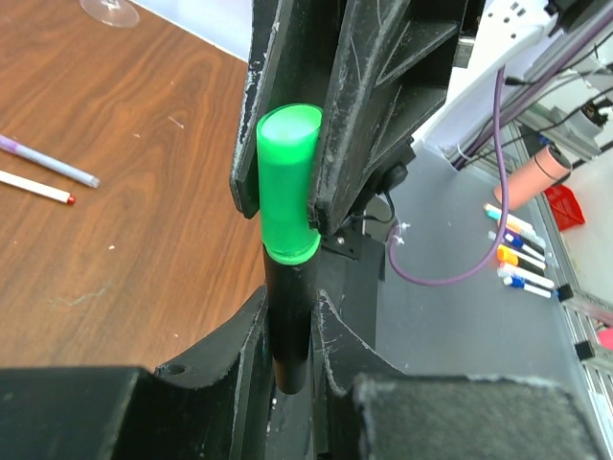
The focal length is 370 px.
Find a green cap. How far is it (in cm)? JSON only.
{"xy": [288, 131], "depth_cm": 8.4}
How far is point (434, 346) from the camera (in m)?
0.489
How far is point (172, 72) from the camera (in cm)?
56.1
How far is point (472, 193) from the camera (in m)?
0.759
